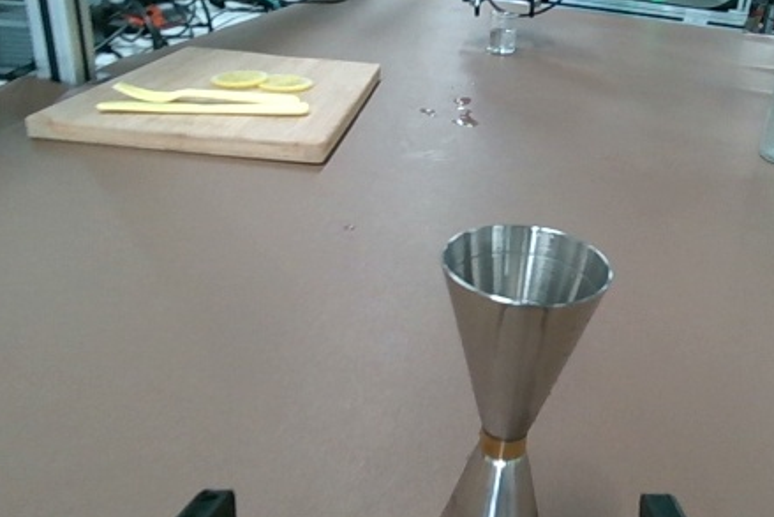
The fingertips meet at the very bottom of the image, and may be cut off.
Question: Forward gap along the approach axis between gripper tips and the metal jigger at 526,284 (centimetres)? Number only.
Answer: 4.6

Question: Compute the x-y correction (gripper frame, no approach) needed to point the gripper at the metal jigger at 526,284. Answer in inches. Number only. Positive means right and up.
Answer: (+0.9, +1.9)

